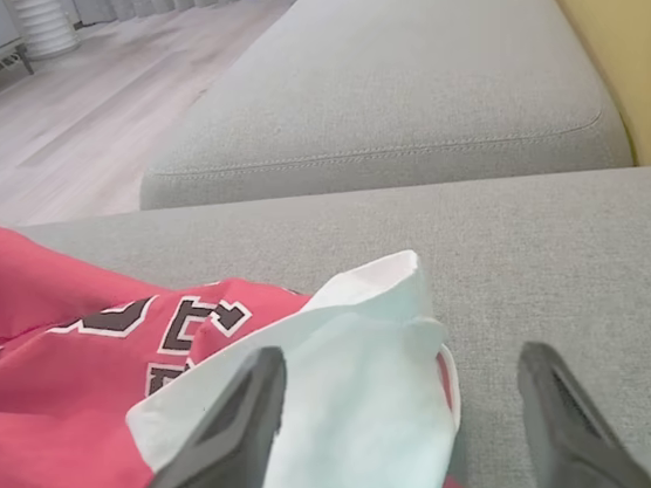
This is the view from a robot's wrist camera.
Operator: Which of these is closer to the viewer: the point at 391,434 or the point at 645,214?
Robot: the point at 391,434
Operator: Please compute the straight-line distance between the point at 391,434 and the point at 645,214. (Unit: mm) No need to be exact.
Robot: around 246 mm
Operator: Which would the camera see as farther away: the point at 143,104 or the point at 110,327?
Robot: the point at 143,104
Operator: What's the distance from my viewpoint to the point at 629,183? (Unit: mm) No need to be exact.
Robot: around 382 mm
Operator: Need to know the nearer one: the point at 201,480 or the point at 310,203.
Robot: the point at 201,480
